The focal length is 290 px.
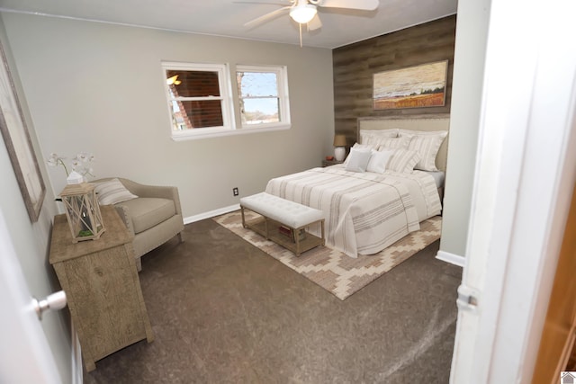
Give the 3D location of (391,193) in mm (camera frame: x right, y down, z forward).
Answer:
(1039, 18, 2924)

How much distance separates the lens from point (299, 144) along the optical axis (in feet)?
15.9

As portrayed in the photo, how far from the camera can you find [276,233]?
3260 mm

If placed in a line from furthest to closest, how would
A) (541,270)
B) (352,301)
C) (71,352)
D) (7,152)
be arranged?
(352,301), (71,352), (7,152), (541,270)

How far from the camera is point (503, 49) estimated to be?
0.44 m

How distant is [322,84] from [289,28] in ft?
4.90

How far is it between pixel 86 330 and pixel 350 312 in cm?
160

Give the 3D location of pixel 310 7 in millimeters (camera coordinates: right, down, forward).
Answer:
(171, -1429, 2246)

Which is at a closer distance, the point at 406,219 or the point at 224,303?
the point at 224,303

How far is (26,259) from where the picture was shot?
118 centimetres

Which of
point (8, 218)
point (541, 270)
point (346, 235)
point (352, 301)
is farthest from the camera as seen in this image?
point (346, 235)

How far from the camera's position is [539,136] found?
0.45 m

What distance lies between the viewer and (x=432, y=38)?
369cm

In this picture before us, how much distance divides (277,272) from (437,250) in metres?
1.54

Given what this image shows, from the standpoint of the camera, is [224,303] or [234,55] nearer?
[224,303]

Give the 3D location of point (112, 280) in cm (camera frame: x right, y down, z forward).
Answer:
(-100, 50, 165)

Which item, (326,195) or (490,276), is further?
(326,195)

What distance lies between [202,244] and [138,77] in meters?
2.02

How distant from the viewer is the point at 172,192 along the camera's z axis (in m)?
3.11

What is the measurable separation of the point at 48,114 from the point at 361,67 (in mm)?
4101

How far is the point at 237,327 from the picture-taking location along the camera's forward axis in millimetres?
1939

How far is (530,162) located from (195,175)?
12.4 feet

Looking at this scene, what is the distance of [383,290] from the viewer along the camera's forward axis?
2.22 meters
